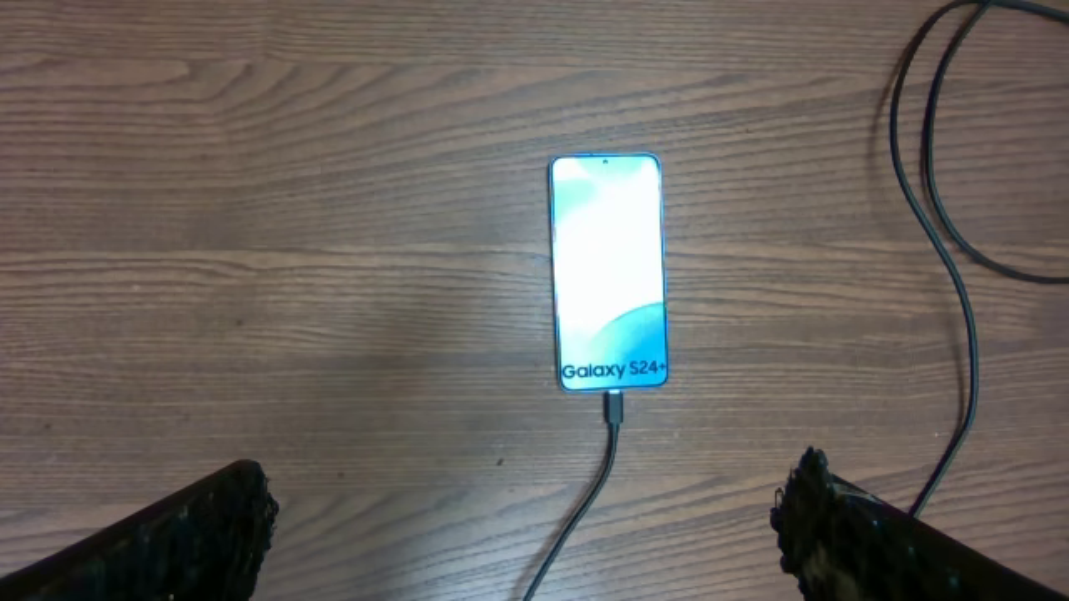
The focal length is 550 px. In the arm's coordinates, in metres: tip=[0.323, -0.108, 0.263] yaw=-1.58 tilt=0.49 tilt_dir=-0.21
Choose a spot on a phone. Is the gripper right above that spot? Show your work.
Phone: pixel (607, 202)
Going straight down, the gripper lands at: (490, 362)
Gap right in the picture ≈ 0.075 m
Gap up in the picture ≈ 0.108 m
Picture right, in the arm's axes = (cos(yaw), sin(yaw)) = (cos(-1.58), sin(-1.58)) = (-0.009, -1.000)
Picture up, in the arm's axes = (-sin(yaw), cos(yaw)) = (1.000, -0.009)
Move = gap right × picture right + gap up × picture up = 0.075 × (-0.009, -1.000) + 0.108 × (1.000, -0.009) = (0.107, -0.076) m
Goal = tip + move = (0.323, -0.108) + (0.107, -0.076) = (0.430, -0.184) m
Distance to move = √(0.107² + (-0.076)²) = 0.131 m
Lined up (within 0.02 m)? 0.131 ≥ 0.02, so no
